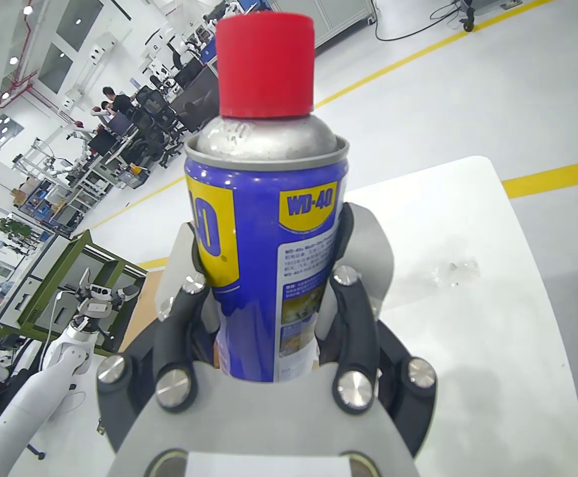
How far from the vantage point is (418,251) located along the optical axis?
1.531 ft

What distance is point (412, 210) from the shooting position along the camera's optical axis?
0.513 metres

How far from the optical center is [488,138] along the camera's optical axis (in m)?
1.179

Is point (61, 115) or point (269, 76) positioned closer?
point (269, 76)

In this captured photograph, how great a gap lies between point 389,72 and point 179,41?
13.518ft

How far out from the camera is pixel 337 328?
0.083m

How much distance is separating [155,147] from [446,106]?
15.019 ft

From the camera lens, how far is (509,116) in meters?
1.160

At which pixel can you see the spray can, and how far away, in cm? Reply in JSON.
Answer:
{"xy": [262, 184], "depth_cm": 7.2}

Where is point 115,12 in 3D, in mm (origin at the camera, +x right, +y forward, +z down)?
(-3680, 4226, -4780)

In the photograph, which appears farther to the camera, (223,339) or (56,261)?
(56,261)

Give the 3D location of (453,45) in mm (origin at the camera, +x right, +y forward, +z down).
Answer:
(1245, 1662, -1447)

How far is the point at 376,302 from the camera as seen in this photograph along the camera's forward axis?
0.089m

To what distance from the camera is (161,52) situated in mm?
3951

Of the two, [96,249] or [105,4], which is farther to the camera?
[105,4]

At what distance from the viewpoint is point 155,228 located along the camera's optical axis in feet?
9.462

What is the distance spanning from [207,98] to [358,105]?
3.384 m

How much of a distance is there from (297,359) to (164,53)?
567.2 centimetres
